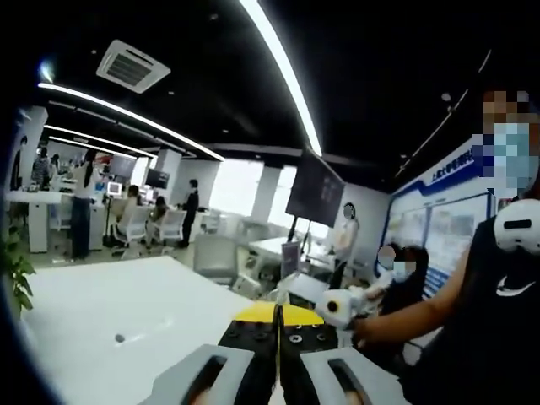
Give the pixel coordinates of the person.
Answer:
(481, 321)

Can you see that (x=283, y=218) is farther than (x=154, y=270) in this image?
Yes

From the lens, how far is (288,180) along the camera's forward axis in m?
4.69

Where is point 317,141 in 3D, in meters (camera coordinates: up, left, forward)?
(1.163, -0.591, 2.519)

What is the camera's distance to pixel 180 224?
266.0 cm

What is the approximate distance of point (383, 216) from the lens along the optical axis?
12.140 ft

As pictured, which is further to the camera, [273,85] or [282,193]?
[282,193]

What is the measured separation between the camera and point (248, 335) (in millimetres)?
69

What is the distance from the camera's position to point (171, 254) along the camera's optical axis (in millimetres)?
2573

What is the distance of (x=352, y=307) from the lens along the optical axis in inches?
10.60

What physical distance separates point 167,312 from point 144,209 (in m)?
2.11

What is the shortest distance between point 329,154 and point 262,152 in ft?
5.22

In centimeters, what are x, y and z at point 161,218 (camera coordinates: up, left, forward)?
(-1.3, 194.0, 249.3)

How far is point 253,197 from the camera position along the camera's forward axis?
15.930ft

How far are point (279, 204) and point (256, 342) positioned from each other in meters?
4.62

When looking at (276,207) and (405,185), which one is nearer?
(405,185)

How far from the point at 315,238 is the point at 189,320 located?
3.57m

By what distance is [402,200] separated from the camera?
9.309 feet
